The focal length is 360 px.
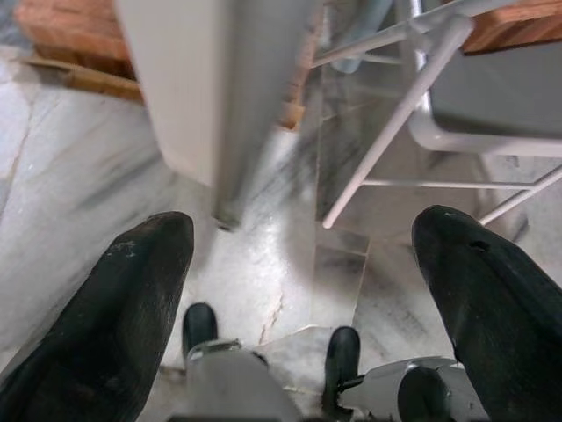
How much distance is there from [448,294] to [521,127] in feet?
1.583

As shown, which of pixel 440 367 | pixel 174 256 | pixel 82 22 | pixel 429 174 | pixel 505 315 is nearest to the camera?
pixel 505 315

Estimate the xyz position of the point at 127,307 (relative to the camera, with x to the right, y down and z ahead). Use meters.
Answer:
(-0.027, 0.017, 0.061)

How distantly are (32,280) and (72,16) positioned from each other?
0.500m

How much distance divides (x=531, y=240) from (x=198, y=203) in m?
0.805

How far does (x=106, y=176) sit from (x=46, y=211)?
0.130m

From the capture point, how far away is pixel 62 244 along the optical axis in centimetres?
68.5

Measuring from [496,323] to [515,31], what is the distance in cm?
51.4

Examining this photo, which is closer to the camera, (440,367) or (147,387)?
(147,387)

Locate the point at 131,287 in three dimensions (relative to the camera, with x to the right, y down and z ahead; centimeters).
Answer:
(-2.7, 1.4, 6.3)

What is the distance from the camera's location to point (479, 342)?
0.072 m

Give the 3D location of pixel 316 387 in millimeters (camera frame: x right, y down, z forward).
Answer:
(66, 347, 695)

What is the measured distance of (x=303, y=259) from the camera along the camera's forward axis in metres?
0.750

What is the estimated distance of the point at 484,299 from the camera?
0.069m

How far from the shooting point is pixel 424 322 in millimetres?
762

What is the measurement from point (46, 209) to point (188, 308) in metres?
0.337

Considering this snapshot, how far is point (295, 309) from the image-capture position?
72.4 centimetres

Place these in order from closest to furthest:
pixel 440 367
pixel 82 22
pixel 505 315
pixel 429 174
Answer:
pixel 505 315
pixel 440 367
pixel 82 22
pixel 429 174

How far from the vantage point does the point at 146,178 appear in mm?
739

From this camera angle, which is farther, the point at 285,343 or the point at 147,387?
the point at 285,343

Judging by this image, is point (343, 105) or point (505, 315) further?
point (343, 105)

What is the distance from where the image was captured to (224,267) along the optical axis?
721 millimetres

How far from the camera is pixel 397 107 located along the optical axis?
465 millimetres
